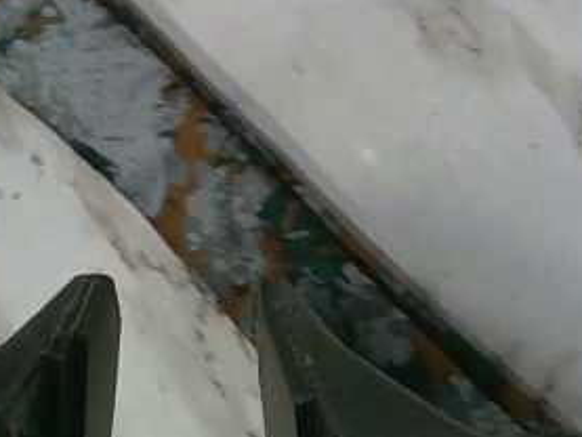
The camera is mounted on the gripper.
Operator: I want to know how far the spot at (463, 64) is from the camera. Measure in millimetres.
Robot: 164 millimetres
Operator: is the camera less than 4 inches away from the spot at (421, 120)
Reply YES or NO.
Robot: NO
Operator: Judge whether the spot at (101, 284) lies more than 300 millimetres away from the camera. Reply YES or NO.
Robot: NO
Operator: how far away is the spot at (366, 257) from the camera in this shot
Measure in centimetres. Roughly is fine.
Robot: 18 centimetres
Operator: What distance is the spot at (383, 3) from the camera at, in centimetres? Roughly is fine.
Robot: 17 centimetres
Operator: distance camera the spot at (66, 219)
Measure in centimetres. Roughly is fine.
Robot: 23 centimetres
